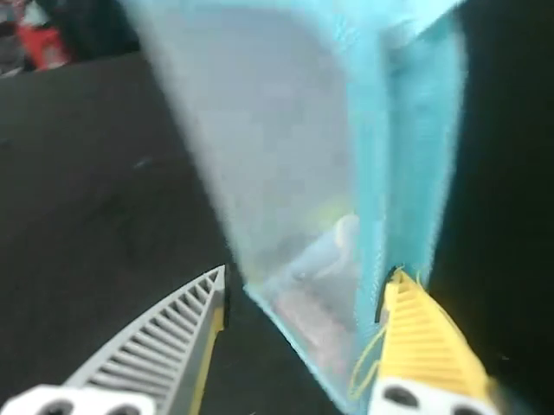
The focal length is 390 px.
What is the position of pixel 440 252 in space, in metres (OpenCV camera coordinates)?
(0.122, 0.035, 0.278)

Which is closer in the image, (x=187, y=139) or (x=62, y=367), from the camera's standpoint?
(x=62, y=367)

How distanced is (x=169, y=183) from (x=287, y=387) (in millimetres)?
209

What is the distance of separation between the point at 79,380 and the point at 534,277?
0.893 ft

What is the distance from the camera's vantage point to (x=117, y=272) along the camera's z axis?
1.060ft

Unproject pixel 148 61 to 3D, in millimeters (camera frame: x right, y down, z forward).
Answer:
(-148, -175, 493)

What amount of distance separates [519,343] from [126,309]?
0.27 m

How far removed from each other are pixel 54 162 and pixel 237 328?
0.922 feet

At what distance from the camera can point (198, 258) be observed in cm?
31.6

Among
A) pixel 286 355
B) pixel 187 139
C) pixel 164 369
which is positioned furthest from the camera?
pixel 187 139

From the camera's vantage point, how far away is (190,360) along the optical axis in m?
0.09

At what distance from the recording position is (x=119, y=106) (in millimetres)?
451

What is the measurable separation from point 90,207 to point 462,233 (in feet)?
1.04

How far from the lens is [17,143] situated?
45.2 cm

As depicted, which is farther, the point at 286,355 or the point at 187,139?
the point at 187,139

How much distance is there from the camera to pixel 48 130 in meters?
0.45

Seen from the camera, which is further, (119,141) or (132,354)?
(119,141)

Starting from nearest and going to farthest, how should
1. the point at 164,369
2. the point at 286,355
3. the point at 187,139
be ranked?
1. the point at 164,369
2. the point at 286,355
3. the point at 187,139

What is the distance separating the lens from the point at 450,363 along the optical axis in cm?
8.6

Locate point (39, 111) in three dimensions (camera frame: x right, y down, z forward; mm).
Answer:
(-277, -110, 480)

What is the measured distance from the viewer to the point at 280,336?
0.855 feet

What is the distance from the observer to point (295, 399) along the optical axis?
24.2 cm
